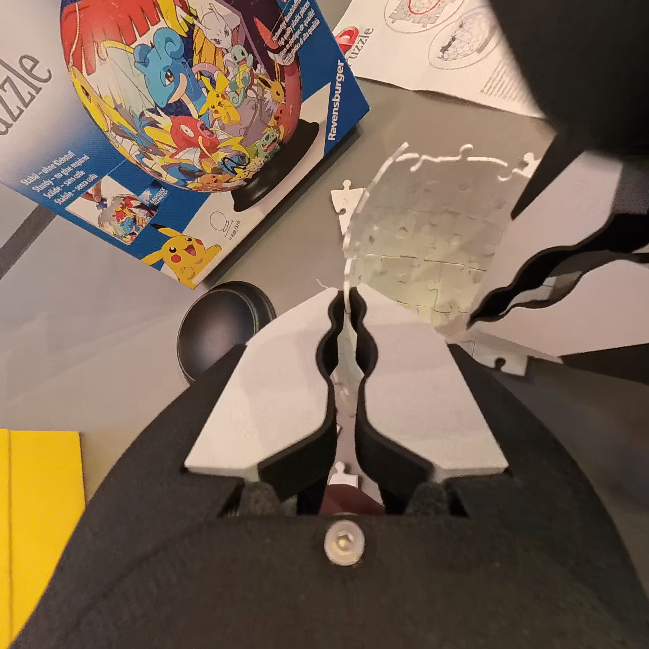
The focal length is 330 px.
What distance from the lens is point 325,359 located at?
0.319 ft

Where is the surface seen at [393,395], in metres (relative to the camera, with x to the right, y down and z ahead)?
(0.017, 0.017, 0.077)

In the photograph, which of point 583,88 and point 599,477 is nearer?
point 583,88

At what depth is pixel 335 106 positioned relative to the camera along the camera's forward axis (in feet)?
0.716

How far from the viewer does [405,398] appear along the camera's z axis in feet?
0.251

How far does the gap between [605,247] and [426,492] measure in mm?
104

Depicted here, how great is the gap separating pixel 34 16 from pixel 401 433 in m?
0.228

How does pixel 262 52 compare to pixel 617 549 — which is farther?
pixel 262 52

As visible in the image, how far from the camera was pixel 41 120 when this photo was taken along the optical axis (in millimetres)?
172

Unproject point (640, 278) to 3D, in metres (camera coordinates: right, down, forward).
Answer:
(0.087, -0.013, 0.082)

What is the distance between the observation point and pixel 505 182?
0.145 meters

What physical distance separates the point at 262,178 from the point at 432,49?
0.160 m

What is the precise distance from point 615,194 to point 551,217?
2.0 centimetres

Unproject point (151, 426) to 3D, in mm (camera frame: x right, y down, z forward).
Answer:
(-37, 22, 74)

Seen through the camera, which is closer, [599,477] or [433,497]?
[433,497]

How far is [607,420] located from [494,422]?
0.127 m

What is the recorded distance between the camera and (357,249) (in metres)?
0.145

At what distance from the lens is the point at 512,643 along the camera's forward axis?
3.9 centimetres

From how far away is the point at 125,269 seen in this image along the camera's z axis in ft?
1.082

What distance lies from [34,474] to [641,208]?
0.378 metres

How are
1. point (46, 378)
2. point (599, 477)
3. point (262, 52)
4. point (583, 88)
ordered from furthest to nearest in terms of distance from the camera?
point (46, 378)
point (262, 52)
point (599, 477)
point (583, 88)

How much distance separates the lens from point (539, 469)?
2.37 inches

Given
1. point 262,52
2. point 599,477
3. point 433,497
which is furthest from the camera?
point 262,52
